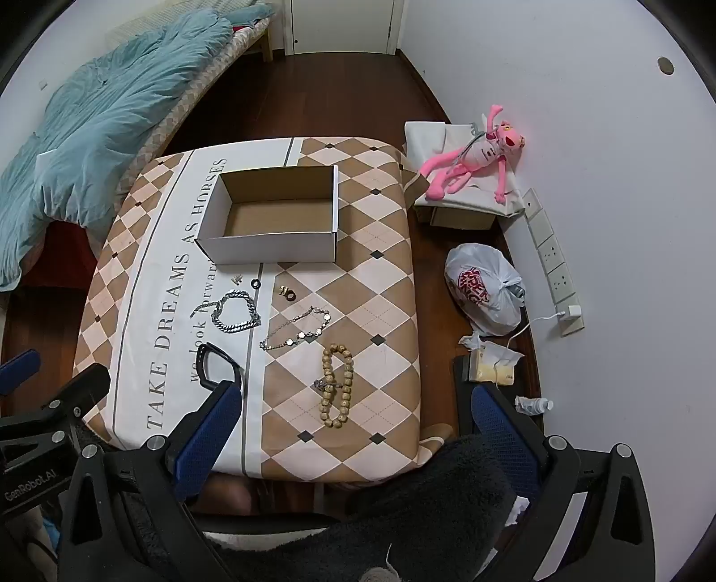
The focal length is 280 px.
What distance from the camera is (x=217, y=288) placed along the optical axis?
13.67 inches

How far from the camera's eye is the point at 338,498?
1.573 feet

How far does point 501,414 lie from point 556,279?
73.3 centimetres

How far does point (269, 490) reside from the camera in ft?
1.774

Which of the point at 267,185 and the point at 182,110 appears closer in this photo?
the point at 267,185

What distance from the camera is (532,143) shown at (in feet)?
1.947

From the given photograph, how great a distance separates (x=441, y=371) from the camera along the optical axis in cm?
76.7

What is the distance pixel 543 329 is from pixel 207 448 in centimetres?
85.1

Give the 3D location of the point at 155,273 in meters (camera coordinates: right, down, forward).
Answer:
(-0.315, -0.049, 0.349)

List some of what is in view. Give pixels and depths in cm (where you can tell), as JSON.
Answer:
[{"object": "power strip", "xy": [552, 262], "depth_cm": 61.7}, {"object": "thick silver chain bracelet", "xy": [235, 310]}, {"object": "pink plush toy", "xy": [474, 156], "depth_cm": 74.2}, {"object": "wooden bead bracelet", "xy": [338, 384]}, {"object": "white plastic bag", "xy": [485, 286], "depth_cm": 66.4}, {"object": "cloth-covered table", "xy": [371, 291], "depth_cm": 35.8}]

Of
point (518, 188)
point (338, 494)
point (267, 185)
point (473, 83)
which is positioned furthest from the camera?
point (473, 83)

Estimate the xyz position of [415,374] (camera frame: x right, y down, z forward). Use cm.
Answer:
(7.3, 8.6, 32.7)

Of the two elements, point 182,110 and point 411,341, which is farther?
point 182,110

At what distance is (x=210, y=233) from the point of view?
0.332 meters

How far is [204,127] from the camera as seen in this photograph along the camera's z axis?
1.117 metres

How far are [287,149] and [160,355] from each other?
41.4 centimetres

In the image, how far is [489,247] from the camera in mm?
778

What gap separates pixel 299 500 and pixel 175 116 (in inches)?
46.28
